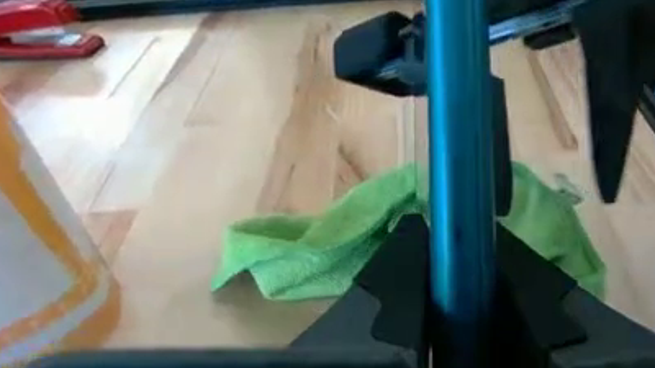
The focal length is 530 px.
### What's the straight distance from the thin teal slab @ (457, 90) over to the point at (649, 185)? (Unit: millimeters)
Approximately 383 millimetres

### The point at (649, 185) or the point at (449, 12), farther from camera?
The point at (649, 185)

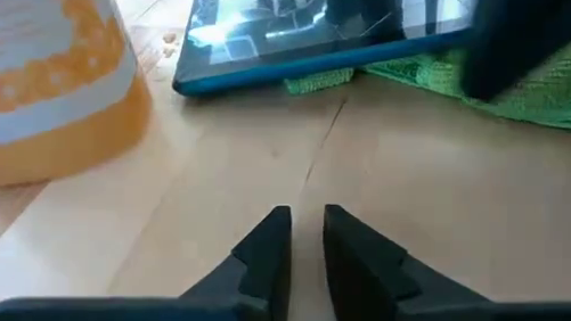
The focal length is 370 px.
### What's the straight distance from the cloth @ (555, 91) over to the slab @ (327, 17)? (Unit: millimeters)
Approximately 96 millimetres

### The cloth @ (555, 91) or the slab @ (327, 17), farther from camera?
The slab

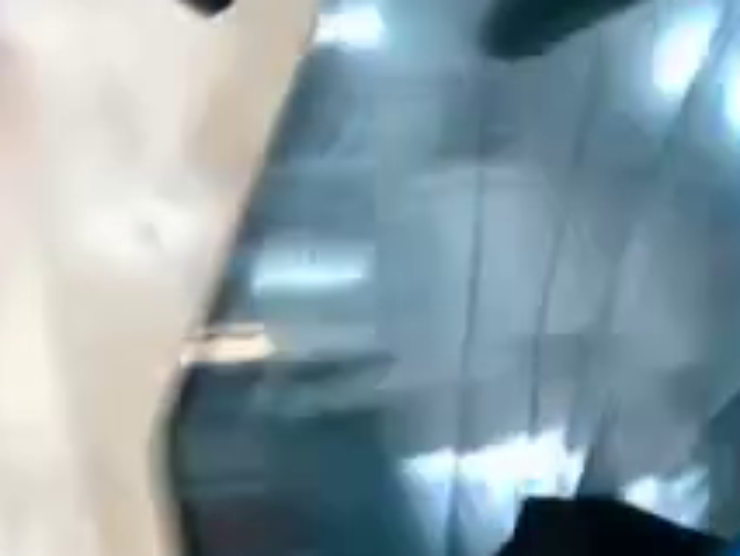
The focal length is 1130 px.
### What's the straight distance from the flat glossy dark slab @ (581, 210) over to the point at (345, 331)? (Unit: millimeters)
Approximately 48 millimetres

### The point at (345, 331) or the flat glossy dark slab @ (581, 210), farther from camera?
The point at (345, 331)

